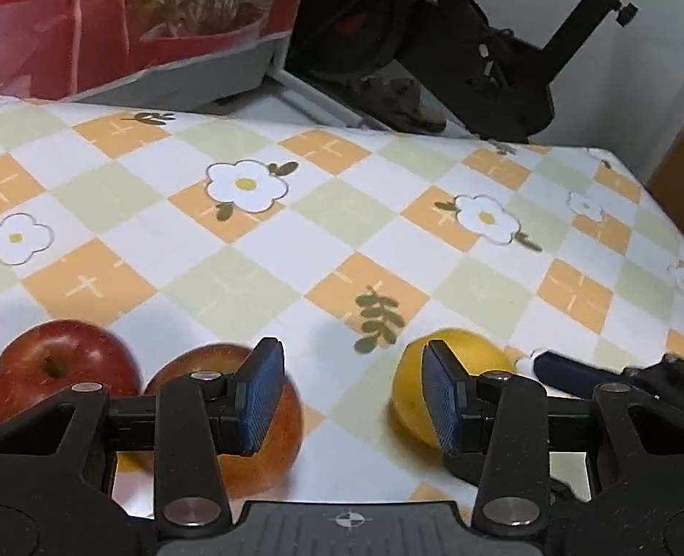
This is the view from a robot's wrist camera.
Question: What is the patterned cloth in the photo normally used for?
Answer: Covering a table

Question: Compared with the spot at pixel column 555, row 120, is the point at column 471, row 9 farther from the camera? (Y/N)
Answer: N.

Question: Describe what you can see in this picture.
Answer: Two reddish fruits and a round yellow one sit on a checked tablecloth with white flowers, with black gripper fingers in front and dark equipment behind the table.

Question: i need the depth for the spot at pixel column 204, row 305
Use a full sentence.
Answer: The depth of the spot at pixel column 204, row 305 is 0.287 m.

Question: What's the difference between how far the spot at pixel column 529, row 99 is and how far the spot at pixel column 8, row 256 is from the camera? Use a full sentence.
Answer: From the viewpoint, the spot at pixel column 529, row 99 is farther than the spot at pixel column 8, row 256 by approximately 0.820 m.

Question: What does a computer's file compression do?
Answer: Makes files take up less space

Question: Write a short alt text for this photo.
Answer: A robot gripper hovers over fruit on a checked, flowery tablecloth.

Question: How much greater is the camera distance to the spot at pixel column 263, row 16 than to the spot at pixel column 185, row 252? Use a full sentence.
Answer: Measured from the camera, the spot at pixel column 263, row 16 sits behind the spot at pixel column 185, row 252 by 0.801 m.

